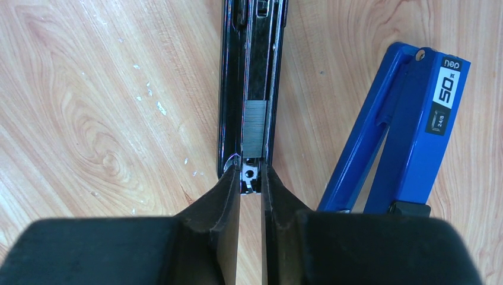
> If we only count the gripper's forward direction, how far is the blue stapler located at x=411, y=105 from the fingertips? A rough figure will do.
2 centimeters
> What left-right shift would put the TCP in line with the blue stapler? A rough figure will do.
right 9 centimeters
